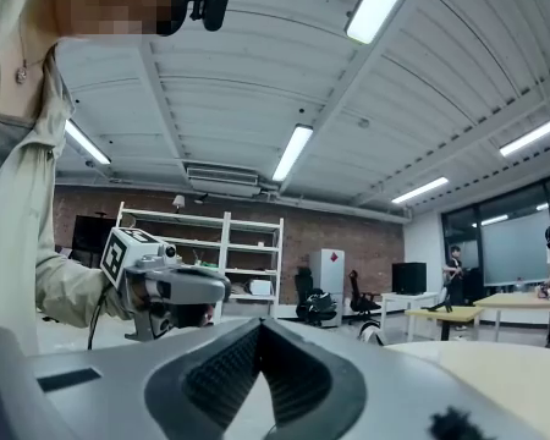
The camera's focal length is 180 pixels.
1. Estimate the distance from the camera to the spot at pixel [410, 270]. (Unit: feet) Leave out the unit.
7.9
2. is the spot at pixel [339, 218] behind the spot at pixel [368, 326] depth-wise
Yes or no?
yes
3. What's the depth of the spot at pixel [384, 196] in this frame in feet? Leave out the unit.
13.5
